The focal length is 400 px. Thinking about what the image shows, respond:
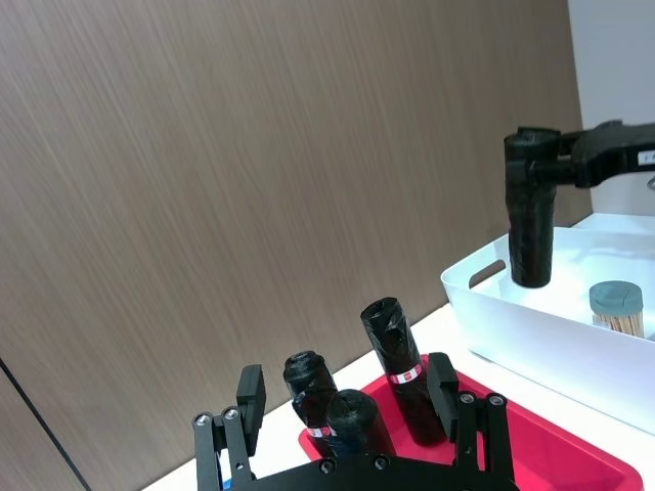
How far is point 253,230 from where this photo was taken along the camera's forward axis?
1.751ft

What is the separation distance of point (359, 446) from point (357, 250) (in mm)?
355

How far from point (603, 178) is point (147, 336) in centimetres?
50.4

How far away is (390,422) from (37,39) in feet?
1.831

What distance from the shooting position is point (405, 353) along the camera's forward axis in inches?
15.92

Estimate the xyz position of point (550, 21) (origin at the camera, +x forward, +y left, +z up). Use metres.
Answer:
(0.727, -0.401, 0.398)

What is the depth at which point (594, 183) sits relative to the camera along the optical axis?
328 mm

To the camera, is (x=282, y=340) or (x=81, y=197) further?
(x=282, y=340)

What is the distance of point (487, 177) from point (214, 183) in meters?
0.469

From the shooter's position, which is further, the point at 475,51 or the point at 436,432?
the point at 475,51

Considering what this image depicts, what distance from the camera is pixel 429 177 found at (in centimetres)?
64.9

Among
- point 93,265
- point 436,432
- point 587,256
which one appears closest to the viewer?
point 436,432

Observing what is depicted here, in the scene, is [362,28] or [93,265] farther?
[362,28]

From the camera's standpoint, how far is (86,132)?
437mm

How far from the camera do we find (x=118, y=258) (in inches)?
18.36

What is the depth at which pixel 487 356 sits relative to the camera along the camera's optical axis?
527 millimetres

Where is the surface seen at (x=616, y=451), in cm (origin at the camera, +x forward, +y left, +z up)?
(37.6, -27.0, -19.9)

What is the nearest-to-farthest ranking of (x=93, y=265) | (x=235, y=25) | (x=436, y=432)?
(x=436, y=432) < (x=93, y=265) < (x=235, y=25)

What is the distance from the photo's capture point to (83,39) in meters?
0.426

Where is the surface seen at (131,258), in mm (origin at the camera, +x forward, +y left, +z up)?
(472, 233, -21)

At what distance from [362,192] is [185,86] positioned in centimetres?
27.6

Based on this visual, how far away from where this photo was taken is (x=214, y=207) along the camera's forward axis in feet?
1.666

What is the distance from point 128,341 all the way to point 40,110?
271mm
